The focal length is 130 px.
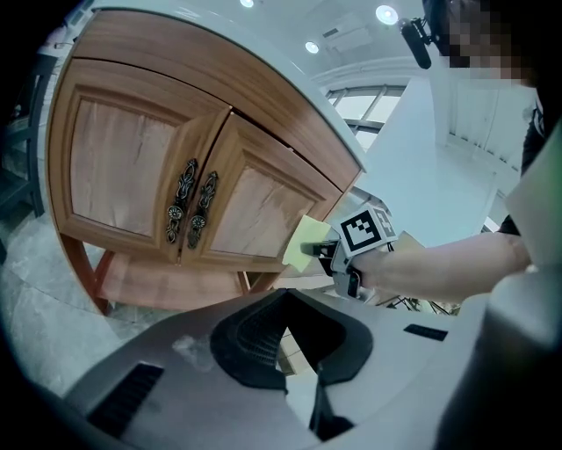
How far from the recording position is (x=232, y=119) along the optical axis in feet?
0.434

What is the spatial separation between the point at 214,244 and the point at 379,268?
294 millimetres

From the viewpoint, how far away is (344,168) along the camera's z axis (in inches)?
9.91

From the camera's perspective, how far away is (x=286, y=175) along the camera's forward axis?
0.697ft

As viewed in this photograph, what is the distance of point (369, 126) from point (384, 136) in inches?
33.87

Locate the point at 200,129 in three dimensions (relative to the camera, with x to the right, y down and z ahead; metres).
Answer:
(-0.099, -0.112, 0.124)

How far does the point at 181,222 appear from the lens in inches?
6.86

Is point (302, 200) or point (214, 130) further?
point (302, 200)

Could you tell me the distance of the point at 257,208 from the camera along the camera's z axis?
23.5 cm

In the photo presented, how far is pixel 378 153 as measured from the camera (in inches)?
82.33

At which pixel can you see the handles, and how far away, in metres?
(198, 214), 0.182 metres

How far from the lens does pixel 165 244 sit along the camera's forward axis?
0.181 metres

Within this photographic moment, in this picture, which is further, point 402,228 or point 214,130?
point 402,228

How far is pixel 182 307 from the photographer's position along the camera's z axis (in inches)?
13.19

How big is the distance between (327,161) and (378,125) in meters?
3.797

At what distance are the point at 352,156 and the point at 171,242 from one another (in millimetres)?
375

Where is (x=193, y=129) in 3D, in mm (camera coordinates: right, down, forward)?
(-107, -111, 121)

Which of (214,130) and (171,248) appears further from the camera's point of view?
(171,248)

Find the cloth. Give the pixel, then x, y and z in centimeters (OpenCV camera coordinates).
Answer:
(301,239), at (4.4, 4.0, 31.9)
